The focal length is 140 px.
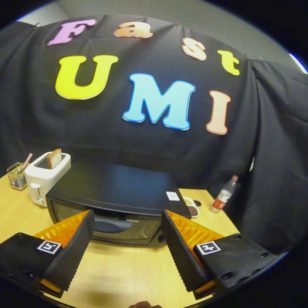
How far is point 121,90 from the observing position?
617 millimetres

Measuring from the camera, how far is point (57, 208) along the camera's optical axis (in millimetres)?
215

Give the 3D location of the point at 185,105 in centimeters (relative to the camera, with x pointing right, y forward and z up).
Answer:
(18.1, 71.5, 30.5)

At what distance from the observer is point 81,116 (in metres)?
0.611

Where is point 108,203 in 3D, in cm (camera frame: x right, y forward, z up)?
(-8.8, 25.0, -11.6)

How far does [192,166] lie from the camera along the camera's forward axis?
2.790ft

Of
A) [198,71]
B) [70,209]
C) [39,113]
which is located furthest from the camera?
[198,71]

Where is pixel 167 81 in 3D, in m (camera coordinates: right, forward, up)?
(0.092, 0.653, 0.448)

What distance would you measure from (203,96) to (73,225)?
2.855 feet

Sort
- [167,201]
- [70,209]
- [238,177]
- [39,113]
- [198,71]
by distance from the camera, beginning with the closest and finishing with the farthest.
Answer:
[70,209] → [167,201] → [39,113] → [198,71] → [238,177]

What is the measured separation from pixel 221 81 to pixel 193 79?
239 millimetres

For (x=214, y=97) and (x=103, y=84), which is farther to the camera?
(x=214, y=97)

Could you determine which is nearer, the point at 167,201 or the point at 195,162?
the point at 167,201

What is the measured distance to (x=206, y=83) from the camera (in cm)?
70.0

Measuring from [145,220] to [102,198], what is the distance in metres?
0.105

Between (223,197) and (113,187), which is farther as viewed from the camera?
(223,197)

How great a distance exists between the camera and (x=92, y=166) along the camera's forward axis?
15.67 inches

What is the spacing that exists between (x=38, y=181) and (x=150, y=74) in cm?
74.3

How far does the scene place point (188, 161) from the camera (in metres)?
0.830

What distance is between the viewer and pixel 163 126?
28.69 inches

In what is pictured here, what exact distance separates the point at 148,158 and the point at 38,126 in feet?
2.214

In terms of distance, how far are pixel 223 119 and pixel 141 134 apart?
1.813 ft

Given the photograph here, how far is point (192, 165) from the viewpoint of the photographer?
2.775 feet
